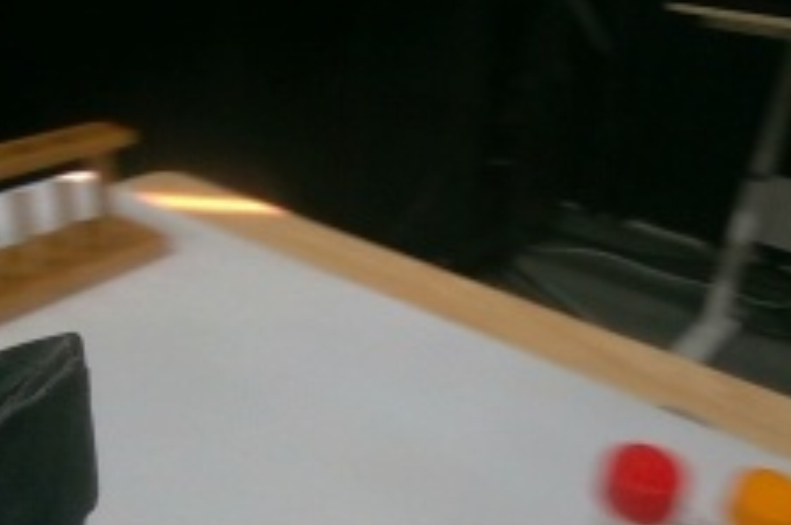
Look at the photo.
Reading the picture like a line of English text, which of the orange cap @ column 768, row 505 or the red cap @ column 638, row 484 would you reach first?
the red cap

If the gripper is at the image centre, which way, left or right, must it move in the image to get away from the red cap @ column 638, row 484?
left

